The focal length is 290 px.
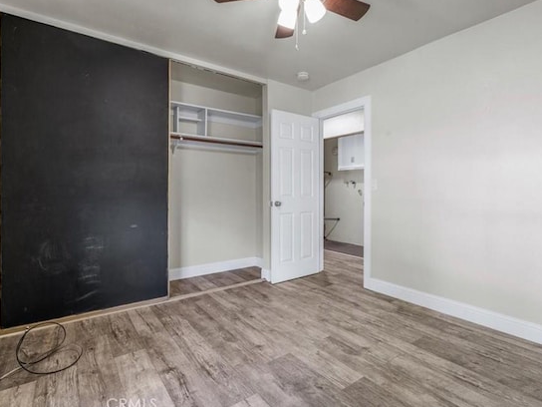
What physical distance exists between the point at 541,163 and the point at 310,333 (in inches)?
87.3

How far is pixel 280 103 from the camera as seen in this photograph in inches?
149

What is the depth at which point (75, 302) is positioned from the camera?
2592 mm

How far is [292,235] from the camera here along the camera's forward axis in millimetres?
3701

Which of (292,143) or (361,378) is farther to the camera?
(292,143)

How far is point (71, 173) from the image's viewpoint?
2.55 metres

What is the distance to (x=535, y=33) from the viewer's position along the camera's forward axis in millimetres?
2059

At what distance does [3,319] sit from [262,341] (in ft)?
6.61

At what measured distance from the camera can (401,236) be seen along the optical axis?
3007 mm

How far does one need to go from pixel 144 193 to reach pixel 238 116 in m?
1.80

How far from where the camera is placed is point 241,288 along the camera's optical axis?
3.41 meters

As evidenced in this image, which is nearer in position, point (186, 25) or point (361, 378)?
point (361, 378)

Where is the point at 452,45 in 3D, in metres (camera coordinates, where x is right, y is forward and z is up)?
(1.68, 2.53, 1.46)

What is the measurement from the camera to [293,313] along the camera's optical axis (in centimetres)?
270

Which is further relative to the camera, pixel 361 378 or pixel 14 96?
pixel 14 96

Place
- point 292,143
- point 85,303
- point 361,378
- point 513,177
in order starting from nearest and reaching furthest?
point 361,378, point 513,177, point 85,303, point 292,143

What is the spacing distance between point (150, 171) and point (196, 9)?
1.50 m

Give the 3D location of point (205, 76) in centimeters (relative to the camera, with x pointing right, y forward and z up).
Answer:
(-81, 360, 159)

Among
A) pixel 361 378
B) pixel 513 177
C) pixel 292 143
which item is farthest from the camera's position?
pixel 292 143

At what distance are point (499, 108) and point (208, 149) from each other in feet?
10.6

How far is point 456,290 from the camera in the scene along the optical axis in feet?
8.38

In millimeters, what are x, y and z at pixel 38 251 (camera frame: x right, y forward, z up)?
(-1894, 2435, -393)

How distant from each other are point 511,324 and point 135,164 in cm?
357
